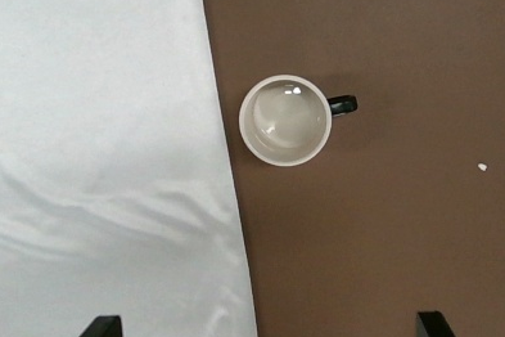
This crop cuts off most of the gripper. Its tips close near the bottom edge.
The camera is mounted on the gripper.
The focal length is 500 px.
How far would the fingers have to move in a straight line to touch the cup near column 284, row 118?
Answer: Approximately 446 millimetres.
